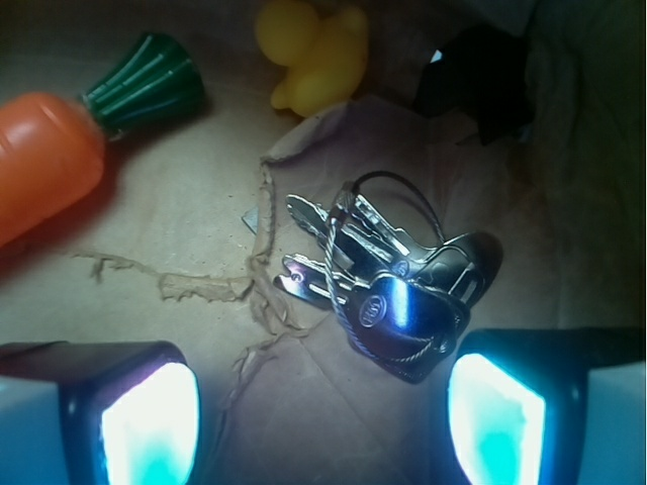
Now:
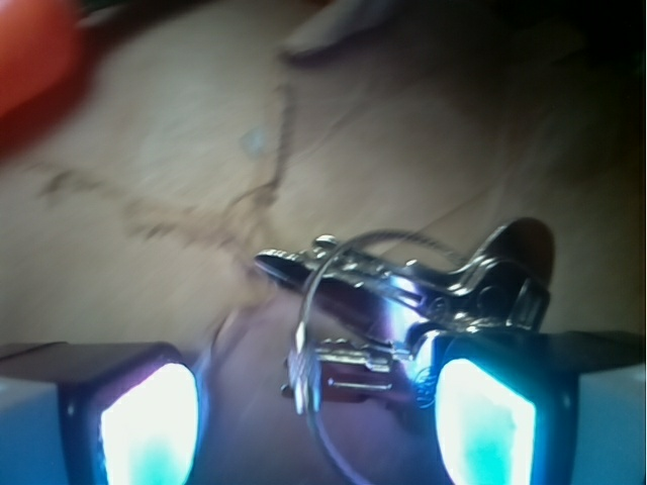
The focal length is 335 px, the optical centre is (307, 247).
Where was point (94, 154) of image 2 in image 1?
[128, 240]
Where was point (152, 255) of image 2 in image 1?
[182, 313]
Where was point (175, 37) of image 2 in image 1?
[181, 147]
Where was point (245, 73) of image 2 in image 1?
[237, 170]
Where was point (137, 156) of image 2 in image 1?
[163, 239]
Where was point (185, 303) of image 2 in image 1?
[212, 348]
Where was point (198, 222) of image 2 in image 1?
[215, 285]
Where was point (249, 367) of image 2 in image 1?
[266, 390]
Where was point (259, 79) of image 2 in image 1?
[248, 173]
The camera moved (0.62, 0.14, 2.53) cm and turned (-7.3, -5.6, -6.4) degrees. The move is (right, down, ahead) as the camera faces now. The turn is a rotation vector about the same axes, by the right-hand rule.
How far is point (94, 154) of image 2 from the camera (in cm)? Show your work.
Match in image 1: (128, 240)
Lens distortion: too large to triangulate
Depth by eye: about 6.9 cm
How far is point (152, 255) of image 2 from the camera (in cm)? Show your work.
Match in image 1: (182, 313)
Lens distortion: small
With the camera's turn undone = (182, 313) rotated by (7.3, 5.6, 6.4) degrees = (216, 256)
Parallax in x = 216 - 152 = 64 px
Pixels from centre = 216 - 307 = -91 px
Depth = (focal length * move right - pixels from centre * move ahead) / parallax = (335 * 0.62 - (-91) * 2.53) / 64 = (207.7 - (-230.23)) / 64 = 437.93 / 64 = 6.8 cm
